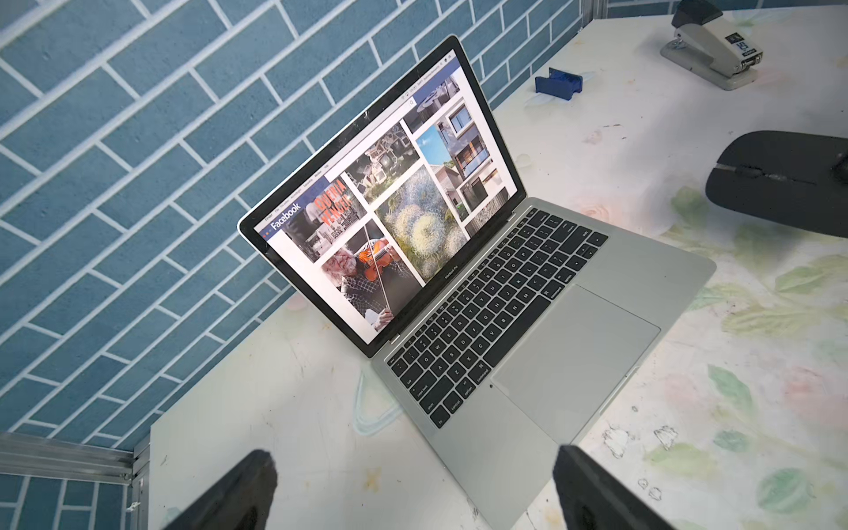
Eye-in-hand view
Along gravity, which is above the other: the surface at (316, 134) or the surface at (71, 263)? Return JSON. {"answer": "surface at (71, 263)"}
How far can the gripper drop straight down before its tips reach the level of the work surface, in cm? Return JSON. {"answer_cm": 21.9}
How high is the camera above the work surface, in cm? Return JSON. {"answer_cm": 31.8}
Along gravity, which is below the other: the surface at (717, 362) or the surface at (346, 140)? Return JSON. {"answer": "surface at (717, 362)"}
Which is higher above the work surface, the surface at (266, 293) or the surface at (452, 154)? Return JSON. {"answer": "surface at (452, 154)"}
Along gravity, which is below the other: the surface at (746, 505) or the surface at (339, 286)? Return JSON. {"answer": "surface at (746, 505)"}
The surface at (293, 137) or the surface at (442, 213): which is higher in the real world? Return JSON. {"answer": "surface at (293, 137)"}
